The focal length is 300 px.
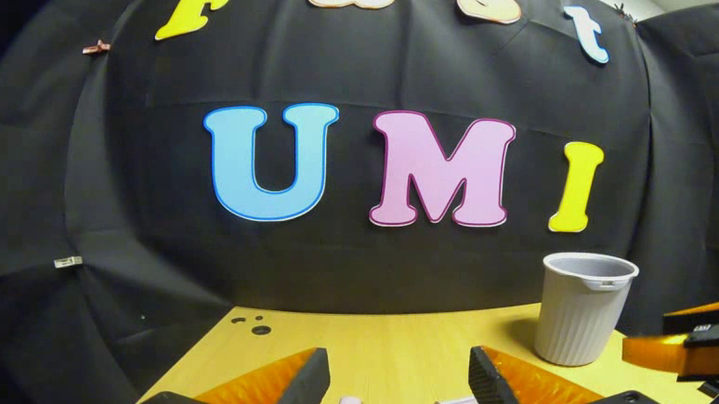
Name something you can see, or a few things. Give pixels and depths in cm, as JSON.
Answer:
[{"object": "yellow desktop", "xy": [403, 361], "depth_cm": 57.2}]

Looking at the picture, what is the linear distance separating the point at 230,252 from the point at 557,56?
1.19 m

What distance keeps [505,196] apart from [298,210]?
549 mm

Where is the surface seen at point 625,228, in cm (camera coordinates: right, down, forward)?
(95.3, 8.9, 75.0)

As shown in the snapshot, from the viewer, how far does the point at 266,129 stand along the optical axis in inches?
27.97

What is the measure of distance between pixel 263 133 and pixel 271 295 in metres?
0.52

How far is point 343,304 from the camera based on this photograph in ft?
2.66

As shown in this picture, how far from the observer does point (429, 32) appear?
67.0 centimetres

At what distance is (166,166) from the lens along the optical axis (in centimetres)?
71.6

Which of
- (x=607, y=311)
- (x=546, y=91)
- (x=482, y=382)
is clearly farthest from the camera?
(x=546, y=91)

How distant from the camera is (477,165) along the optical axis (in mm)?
721

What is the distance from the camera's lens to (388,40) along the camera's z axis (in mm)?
679

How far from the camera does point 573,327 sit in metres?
0.45

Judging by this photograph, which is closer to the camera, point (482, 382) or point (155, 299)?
point (482, 382)

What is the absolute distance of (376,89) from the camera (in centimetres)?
69.8

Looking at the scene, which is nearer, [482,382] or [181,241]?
[482,382]

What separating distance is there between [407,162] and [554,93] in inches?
20.53

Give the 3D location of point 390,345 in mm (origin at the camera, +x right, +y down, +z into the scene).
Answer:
(68, 400, 647)
